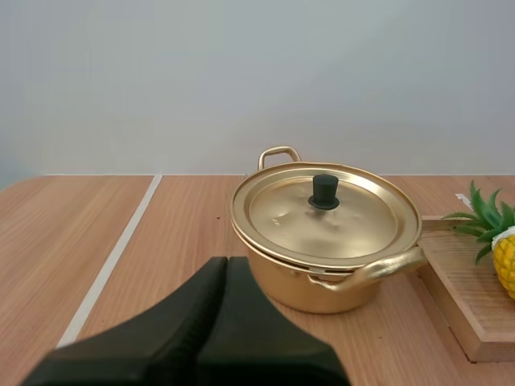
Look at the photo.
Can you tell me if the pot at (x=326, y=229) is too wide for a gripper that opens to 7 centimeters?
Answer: yes
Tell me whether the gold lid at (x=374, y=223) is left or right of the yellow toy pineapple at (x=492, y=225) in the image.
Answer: left
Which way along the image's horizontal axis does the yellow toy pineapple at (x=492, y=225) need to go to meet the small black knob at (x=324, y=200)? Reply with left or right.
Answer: left
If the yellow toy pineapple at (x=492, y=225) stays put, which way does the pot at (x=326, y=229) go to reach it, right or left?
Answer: right
